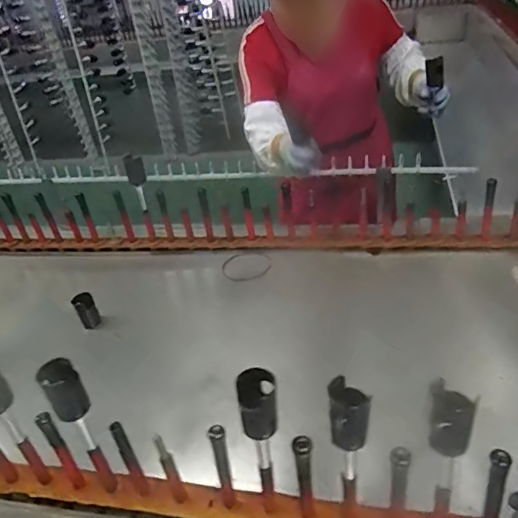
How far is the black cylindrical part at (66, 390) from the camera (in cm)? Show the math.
Opposite edges: (48, 361), (81, 418)
True size: about 7.8 cm
Apparent size = sqrt((81 - 48)^2 + (418 - 361)^2) = 66 px
Focal length: about 500 px
Distance = focal length * true size / apparent size = 500 * 7.8 / 66 = 59.1 cm
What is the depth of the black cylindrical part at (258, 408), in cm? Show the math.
Opposite edges: (253, 367), (264, 440)
True size: about 7.8 cm
Apparent size = sqrt((264 - 253)^2 + (440 - 367)^2) = 74 px
Distance = focal length * true size / apparent size = 500 * 7.8 / 74 = 52.7 cm
